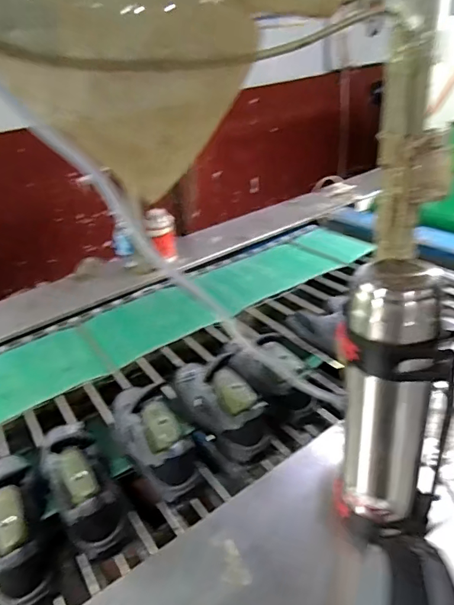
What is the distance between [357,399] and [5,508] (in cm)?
53.0

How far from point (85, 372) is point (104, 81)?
35.32 inches

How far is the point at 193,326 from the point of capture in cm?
120.5

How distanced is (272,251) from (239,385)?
0.866 meters

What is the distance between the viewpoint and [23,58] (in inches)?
10.92

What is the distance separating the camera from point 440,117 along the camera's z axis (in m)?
2.011

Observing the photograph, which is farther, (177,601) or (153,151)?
(177,601)

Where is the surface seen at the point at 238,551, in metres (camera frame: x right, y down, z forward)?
(0.017, 0.357, 0.650)

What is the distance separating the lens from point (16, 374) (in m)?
1.109

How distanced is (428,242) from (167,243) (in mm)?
876

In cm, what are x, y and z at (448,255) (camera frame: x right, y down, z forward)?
(71.1, -15.1, 143.6)

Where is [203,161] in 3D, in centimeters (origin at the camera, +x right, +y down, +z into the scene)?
(-15.2, -90.1, 283.1)

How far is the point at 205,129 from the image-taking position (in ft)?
1.275

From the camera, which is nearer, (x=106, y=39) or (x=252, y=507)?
(x=106, y=39)

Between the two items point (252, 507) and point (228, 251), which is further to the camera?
point (228, 251)

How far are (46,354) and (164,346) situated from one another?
30.9 centimetres

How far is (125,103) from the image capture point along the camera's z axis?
0.334 m

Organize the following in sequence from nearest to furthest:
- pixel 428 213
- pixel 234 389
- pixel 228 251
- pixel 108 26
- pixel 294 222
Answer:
pixel 108 26
pixel 234 389
pixel 228 251
pixel 294 222
pixel 428 213

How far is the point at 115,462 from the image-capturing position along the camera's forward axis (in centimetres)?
117.7

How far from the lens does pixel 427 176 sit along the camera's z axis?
585 millimetres

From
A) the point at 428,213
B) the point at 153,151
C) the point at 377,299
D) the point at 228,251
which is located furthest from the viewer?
the point at 428,213

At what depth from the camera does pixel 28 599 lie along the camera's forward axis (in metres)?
0.626

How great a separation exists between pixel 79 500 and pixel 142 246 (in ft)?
2.947
